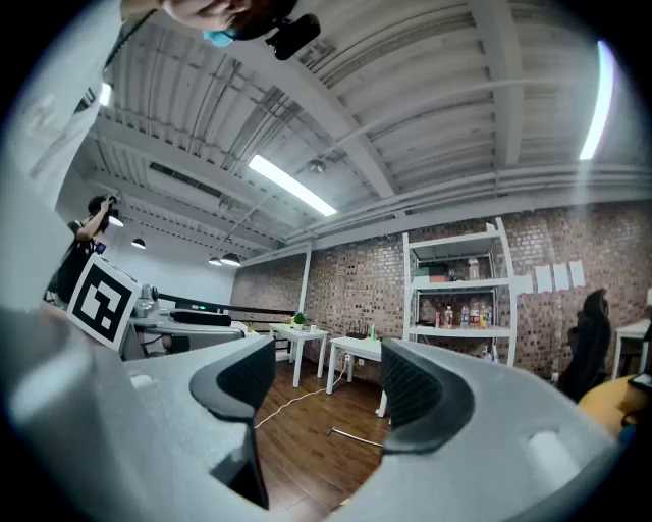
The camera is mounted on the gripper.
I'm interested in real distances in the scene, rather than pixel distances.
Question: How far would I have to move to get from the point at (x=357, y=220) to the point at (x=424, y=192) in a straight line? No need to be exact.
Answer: ~4 ft.

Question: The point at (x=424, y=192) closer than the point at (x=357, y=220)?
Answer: Yes.

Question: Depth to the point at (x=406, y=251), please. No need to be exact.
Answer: ~5 ft.

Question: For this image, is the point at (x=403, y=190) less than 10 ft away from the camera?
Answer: Yes.

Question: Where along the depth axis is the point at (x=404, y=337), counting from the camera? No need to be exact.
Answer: ~4 ft.

